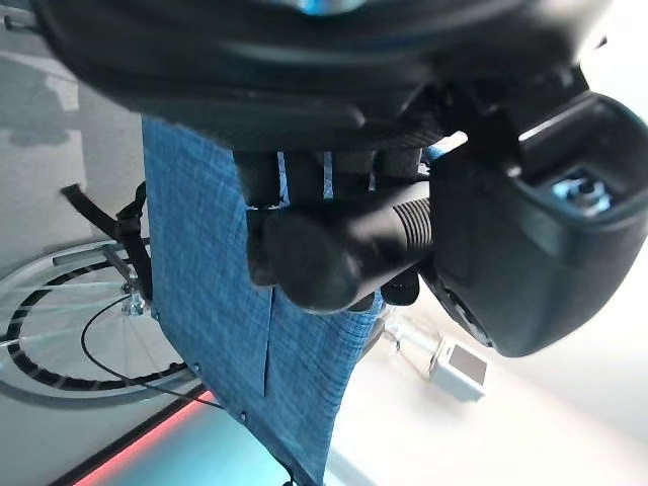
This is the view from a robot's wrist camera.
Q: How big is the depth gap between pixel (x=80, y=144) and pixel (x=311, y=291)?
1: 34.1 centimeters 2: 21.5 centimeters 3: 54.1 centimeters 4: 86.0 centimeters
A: 3
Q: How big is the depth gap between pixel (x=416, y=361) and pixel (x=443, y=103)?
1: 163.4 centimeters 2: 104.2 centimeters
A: 1
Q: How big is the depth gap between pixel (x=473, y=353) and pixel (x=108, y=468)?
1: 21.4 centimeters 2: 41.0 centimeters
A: 2
